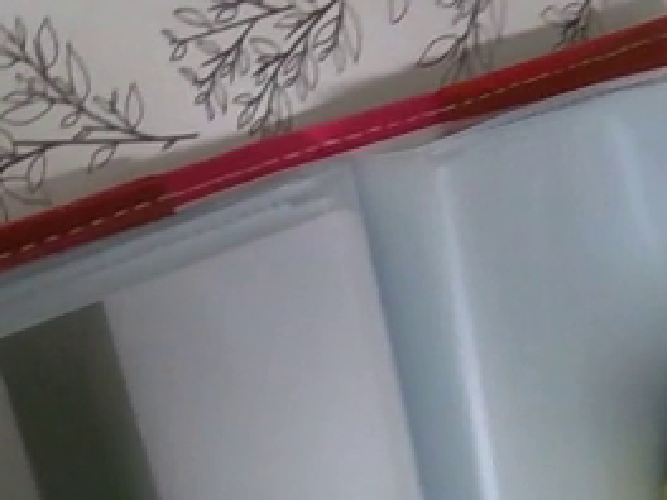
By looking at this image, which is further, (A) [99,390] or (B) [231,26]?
(B) [231,26]

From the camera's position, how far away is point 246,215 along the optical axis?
0.115m

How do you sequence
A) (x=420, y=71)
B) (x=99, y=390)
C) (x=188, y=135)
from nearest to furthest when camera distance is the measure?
(x=99, y=390) < (x=188, y=135) < (x=420, y=71)

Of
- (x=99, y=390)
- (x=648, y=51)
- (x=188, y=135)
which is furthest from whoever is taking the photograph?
(x=648, y=51)

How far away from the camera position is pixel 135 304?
4.08 inches

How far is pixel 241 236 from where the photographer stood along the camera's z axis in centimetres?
11.2

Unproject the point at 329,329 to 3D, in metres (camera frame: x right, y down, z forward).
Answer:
(-0.001, 0.010, 0.120)

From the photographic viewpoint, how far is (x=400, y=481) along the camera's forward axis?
12.8 centimetres

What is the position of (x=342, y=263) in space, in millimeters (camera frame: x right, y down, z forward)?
(1, 2, 121)

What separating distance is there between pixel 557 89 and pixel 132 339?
8.4cm

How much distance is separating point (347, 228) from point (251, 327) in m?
0.018

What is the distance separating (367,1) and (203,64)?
2.8 cm

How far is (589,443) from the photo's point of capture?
0.146m

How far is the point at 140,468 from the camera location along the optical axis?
4.09 inches

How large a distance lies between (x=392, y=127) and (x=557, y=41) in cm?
3.8

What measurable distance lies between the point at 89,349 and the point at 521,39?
88 mm

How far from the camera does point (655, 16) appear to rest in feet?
0.573

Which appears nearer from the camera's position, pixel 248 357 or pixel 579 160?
pixel 248 357

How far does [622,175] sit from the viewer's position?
145mm

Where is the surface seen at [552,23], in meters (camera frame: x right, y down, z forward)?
(0.033, -0.035, 0.160)

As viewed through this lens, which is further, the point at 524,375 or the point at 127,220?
the point at 524,375

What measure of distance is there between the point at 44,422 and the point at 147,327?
0.015 metres

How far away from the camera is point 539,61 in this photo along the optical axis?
0.157m
